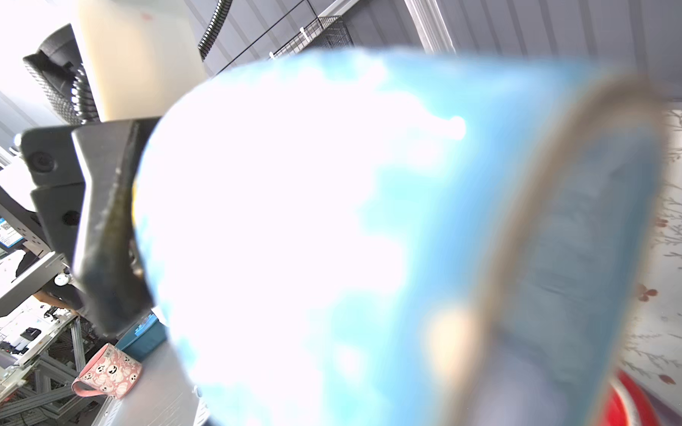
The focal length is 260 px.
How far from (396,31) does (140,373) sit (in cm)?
111.8

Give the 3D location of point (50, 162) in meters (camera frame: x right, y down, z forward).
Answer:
(-0.116, -0.019, 0.092)

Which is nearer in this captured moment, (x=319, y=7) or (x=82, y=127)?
(x=82, y=127)

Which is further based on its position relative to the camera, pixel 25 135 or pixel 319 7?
pixel 319 7

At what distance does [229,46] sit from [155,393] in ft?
2.585

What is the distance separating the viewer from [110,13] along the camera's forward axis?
0.290ft

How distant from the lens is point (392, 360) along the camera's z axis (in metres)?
0.028

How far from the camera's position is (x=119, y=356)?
0.664 m

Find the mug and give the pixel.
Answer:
(325, 237)

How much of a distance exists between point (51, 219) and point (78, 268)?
0.276 ft

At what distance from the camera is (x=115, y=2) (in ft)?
0.285

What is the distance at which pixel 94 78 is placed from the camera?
0.099 meters

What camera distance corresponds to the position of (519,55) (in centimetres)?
53.5

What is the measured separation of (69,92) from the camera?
14.0cm

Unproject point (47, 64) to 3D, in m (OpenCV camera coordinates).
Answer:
(-0.170, -0.081, 0.131)

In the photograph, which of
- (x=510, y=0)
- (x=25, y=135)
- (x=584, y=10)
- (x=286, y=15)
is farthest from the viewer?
(x=286, y=15)

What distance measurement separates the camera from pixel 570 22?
16.79 inches

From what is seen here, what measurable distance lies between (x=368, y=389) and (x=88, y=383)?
96.5 centimetres
